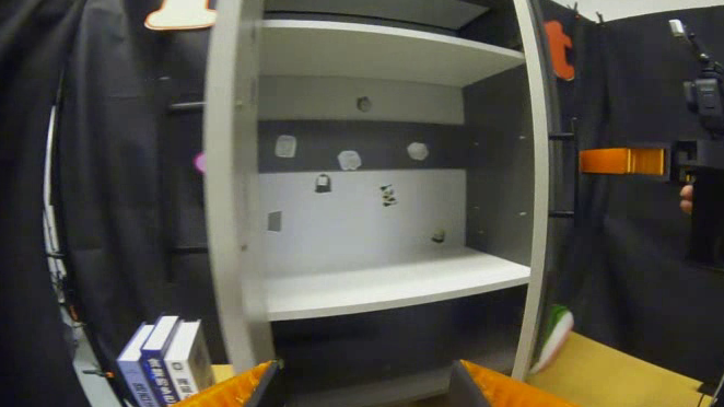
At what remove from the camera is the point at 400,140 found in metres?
0.737

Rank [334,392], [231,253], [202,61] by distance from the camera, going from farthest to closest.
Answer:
[202,61] → [334,392] → [231,253]

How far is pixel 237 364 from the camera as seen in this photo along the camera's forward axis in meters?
0.189

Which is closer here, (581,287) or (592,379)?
(592,379)

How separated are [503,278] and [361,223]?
1.048 ft

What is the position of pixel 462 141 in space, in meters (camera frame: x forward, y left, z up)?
(0.777, -0.232, 0.164)

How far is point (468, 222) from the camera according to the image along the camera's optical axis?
0.793m

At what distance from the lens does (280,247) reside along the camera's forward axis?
68.9 cm

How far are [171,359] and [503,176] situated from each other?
694 millimetres

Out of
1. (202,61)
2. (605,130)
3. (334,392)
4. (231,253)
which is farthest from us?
(605,130)

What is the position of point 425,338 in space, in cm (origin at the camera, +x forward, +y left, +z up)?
(70.5, -14.1, -33.5)

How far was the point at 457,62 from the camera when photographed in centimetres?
58.4

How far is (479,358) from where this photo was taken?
60.1 centimetres

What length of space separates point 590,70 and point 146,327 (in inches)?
59.60

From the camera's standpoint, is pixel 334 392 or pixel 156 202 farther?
pixel 156 202

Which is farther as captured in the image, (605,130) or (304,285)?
(605,130)

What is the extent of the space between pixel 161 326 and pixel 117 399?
0.453m

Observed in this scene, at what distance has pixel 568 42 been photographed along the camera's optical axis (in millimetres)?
948

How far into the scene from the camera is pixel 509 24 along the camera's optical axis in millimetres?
573

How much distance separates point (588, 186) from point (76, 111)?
1.485 m

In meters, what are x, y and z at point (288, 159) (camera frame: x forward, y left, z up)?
(0.675, 0.146, 0.100)

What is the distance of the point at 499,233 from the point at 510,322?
215 mm

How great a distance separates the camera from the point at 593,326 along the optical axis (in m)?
1.049
